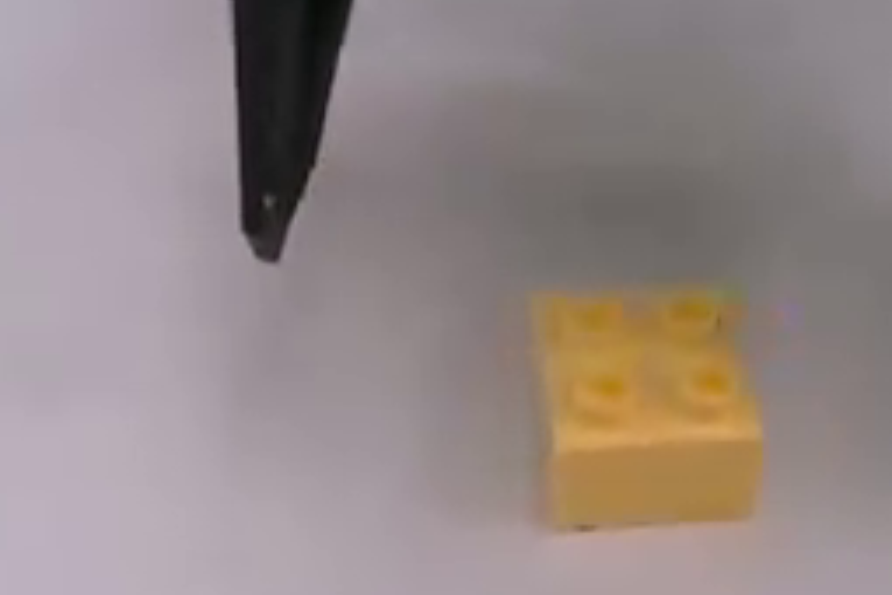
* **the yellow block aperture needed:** 3.3 cm.
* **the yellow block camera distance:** 20.7 cm.
